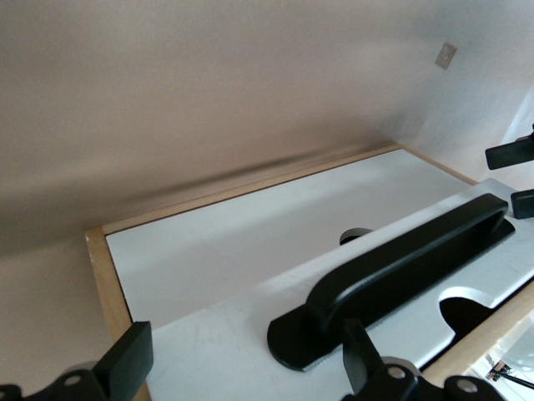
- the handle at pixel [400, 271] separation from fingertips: 9.8 cm
